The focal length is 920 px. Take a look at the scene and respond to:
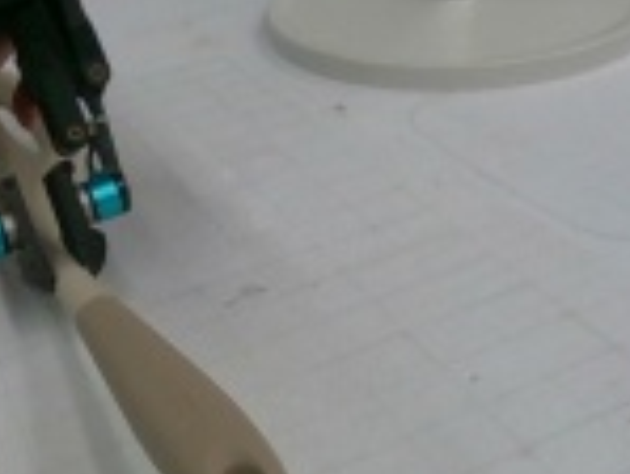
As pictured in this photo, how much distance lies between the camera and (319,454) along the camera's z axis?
24.7cm

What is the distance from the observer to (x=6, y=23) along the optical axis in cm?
30.2

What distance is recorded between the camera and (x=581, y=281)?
307mm

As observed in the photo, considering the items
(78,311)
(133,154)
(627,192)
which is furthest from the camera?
(133,154)

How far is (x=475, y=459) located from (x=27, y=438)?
12.7 centimetres

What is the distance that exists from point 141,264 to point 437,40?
0.210 m

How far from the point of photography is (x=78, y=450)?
25.4 cm

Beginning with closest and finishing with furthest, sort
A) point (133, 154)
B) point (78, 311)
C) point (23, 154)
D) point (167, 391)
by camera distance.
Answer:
point (167, 391), point (78, 311), point (23, 154), point (133, 154)

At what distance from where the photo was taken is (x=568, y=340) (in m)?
0.282

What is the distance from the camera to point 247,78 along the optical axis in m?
0.474

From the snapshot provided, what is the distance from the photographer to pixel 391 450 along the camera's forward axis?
9.76 inches

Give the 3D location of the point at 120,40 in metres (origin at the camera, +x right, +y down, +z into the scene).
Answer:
(-0.115, -0.115, 0.540)

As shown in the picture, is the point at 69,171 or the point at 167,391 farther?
the point at 69,171

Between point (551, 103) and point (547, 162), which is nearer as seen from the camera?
point (547, 162)

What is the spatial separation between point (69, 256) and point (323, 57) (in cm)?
20.2

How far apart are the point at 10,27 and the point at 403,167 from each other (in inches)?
6.46

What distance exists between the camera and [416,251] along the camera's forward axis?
328 millimetres

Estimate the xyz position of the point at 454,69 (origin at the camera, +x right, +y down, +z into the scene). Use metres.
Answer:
(0.063, -0.076, 0.438)

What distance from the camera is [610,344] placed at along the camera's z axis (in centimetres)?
27.8

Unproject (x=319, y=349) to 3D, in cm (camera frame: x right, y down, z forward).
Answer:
(0.1, 3.5, 28.6)

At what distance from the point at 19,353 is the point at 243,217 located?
10.4 centimetres

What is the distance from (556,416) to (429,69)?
0.225m
